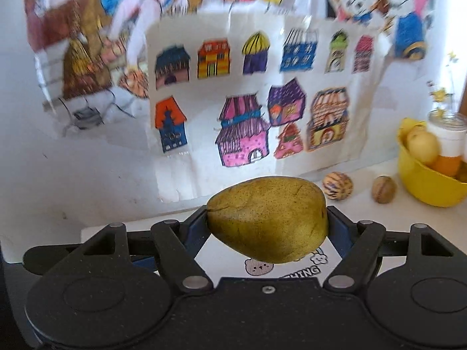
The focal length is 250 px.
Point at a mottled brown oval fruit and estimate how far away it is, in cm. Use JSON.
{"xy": [272, 219], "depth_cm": 11.0}
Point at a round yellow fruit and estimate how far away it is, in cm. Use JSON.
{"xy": [423, 144], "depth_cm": 34.0}
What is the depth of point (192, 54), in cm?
26.4
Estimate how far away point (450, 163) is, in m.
0.35
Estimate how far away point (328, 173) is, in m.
0.42
